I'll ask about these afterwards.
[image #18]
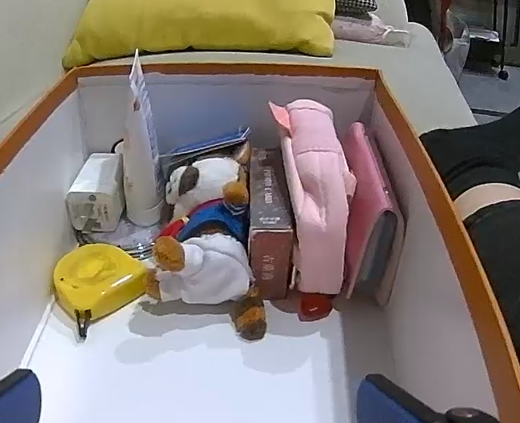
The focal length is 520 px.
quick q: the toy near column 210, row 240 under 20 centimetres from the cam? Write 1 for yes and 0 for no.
0
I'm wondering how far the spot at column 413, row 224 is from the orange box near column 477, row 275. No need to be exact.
The actual distance between the orange box near column 477, row 275 and the spot at column 413, row 224 is close to 8 centimetres.
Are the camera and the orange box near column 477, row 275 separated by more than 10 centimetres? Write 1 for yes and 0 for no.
1
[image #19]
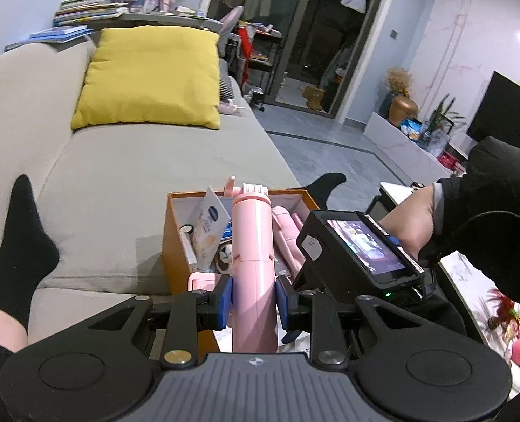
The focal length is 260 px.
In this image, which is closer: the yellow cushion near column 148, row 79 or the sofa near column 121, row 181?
In the comparison between the yellow cushion near column 148, row 79 and the sofa near column 121, row 181, the closer to the camera is the sofa.
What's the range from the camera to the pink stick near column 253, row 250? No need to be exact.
The z-distance from the camera to the pink stick near column 253, row 250 is 14 centimetres.
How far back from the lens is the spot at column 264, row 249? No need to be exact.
Measured from the camera, the spot at column 264, row 249 is 15 centimetres away.
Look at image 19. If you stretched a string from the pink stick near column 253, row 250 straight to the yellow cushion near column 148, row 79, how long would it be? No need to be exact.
Taking depth into account, the pink stick near column 253, row 250 and the yellow cushion near column 148, row 79 are 74 centimetres apart.
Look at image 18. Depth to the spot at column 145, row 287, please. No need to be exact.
The spot at column 145, row 287 lies at roughly 33 centimetres from the camera.
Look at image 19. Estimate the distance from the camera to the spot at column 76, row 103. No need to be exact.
The estimated depth of the spot at column 76, row 103 from the camera is 57 centimetres.
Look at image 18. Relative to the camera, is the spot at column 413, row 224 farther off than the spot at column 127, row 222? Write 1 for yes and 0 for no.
0
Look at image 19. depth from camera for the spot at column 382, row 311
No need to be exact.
The picture puts the spot at column 382, row 311 at a depth of 8 centimetres.
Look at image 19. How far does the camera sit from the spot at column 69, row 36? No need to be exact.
The distance between the lens and the spot at column 69, row 36 is 49 centimetres.
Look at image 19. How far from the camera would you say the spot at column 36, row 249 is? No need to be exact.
The distance from the camera to the spot at column 36, row 249 is 28 centimetres.
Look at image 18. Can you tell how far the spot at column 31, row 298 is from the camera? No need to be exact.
The distance between the lens and the spot at column 31, row 298 is 30 centimetres.
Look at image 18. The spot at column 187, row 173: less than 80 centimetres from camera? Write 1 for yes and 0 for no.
1
